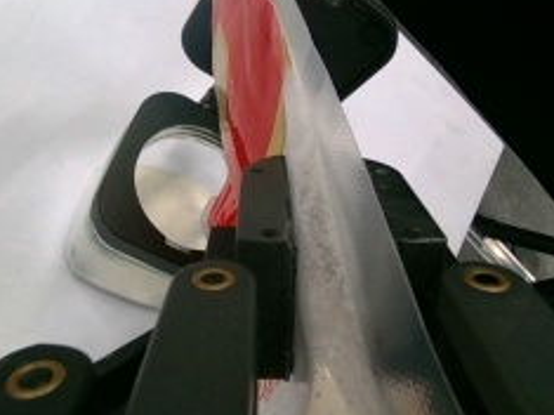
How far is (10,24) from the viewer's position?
279mm

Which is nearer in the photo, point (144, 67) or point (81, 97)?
point (81, 97)

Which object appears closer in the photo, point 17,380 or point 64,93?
point 17,380

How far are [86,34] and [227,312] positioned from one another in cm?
28.2

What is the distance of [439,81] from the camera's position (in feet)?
1.51

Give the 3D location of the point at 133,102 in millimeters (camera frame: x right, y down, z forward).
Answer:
(-86, -63, 304)

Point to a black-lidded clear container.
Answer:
(156, 199)

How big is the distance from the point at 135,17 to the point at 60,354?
11.80 inches

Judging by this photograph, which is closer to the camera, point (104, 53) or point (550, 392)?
point (550, 392)

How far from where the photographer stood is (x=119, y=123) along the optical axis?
11.60 inches

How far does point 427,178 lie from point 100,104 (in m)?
0.26

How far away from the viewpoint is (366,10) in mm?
183

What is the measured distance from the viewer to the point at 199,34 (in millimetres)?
206

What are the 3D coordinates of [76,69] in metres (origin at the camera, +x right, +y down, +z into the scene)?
(-0.116, -0.080, 0.291)

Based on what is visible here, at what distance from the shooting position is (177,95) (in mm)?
223

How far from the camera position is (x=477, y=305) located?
7.2cm

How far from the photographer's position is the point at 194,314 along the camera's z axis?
70mm

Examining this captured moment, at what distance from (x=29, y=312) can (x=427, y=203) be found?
29.0 centimetres
